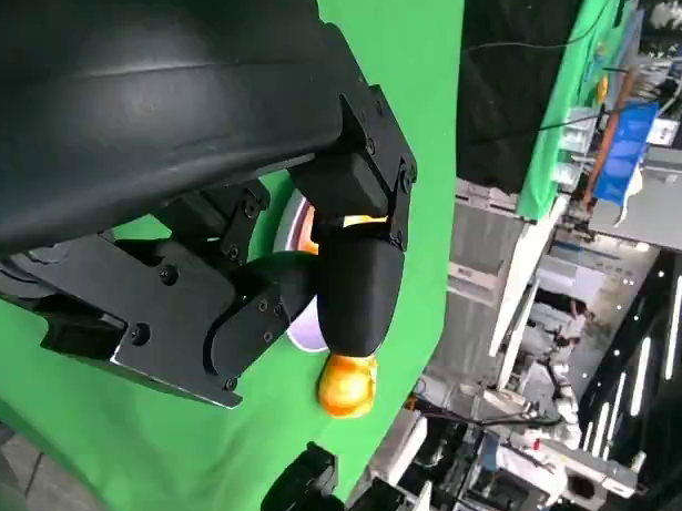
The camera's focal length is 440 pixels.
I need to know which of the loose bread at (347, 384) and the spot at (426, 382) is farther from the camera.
spot at (426, 382)
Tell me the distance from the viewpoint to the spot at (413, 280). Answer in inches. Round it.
26
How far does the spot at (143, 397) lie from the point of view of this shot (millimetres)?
269
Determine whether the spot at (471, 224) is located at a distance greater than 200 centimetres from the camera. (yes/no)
no
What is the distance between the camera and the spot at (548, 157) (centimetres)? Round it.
103
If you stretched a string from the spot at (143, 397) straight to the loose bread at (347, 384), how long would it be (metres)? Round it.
0.25
